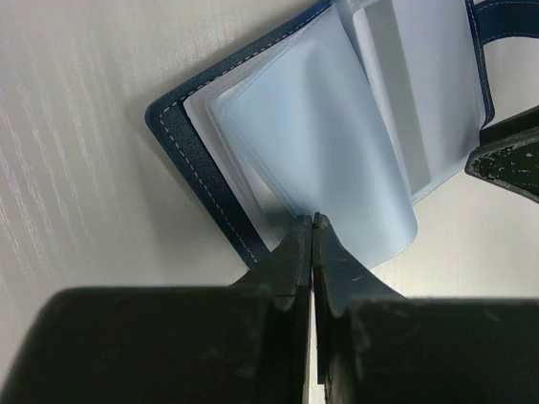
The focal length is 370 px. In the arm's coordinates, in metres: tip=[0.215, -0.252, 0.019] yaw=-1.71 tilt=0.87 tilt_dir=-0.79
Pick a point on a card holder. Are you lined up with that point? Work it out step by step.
Card holder: at (342, 116)
Where the gripper would land, going straight down: (300, 218)
Offset right in the picture ~ 0.010 m
Offset up in the picture ~ 0.043 m
Picture right, in the arm's axes = (cos(yaw), sin(yaw)) = (cos(-1.71), sin(-1.71)) = (-0.139, -0.990)
Picture up, in the arm's axes = (-sin(yaw), cos(yaw)) = (0.990, -0.139)
Move = offset right * picture right + offset up * picture up = 0.010 * (-0.139, -0.990) + 0.043 * (0.990, -0.139) = (0.041, -0.016) m
Target = tip + move = (0.215, -0.252) + (0.041, -0.016) = (0.256, -0.268) m
Length of the move = sqrt(0.041**2 + (-0.016)**2) = 0.044 m
Lined up (within 0.02 m)? 0.044 >= 0.02, so no
